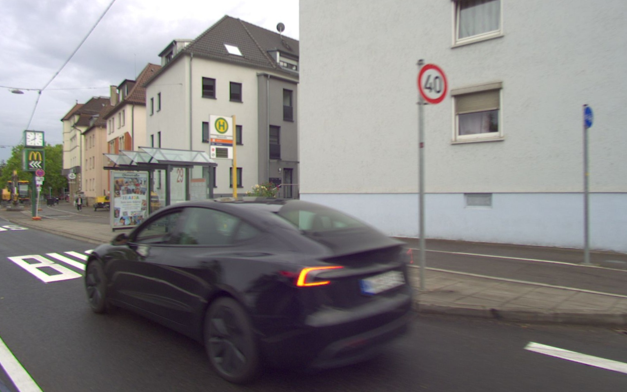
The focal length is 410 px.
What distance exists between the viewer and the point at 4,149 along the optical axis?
1867 inches

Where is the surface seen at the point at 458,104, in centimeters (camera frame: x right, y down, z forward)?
(401, -246, 1116)

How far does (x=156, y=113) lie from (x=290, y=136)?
33.9 ft

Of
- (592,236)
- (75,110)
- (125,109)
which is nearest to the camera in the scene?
(592,236)

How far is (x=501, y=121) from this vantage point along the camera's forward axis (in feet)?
42.0

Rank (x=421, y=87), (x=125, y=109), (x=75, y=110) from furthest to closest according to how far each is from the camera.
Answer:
1. (x=75, y=110)
2. (x=125, y=109)
3. (x=421, y=87)

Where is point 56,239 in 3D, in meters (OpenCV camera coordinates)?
(-9.34, 1.52, 14.95)

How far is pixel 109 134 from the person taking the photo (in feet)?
146

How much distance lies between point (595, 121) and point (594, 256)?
2954 millimetres

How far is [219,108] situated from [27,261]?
1860cm

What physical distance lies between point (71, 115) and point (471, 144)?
79338mm

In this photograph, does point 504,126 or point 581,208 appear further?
point 504,126

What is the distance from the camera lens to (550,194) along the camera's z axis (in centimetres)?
971

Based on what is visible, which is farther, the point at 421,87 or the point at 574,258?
the point at 574,258

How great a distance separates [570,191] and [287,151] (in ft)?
71.3

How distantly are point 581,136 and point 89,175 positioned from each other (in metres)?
58.4

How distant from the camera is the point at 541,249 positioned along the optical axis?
986 centimetres

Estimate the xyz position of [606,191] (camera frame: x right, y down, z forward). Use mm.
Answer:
(6469, -101, 8910)

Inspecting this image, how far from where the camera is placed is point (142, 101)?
38531mm

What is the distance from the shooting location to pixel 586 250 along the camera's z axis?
29.7ft

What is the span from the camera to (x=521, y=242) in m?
10.1

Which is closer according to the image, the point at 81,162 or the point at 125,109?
the point at 125,109

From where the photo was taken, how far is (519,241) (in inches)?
401
